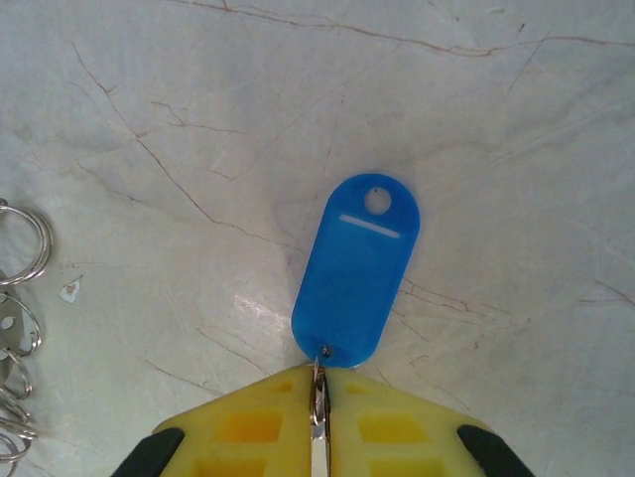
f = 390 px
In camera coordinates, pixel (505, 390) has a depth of 0.091 metres.
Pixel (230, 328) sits 0.106 metres from the camera.
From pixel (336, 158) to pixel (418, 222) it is 0.024 metres.
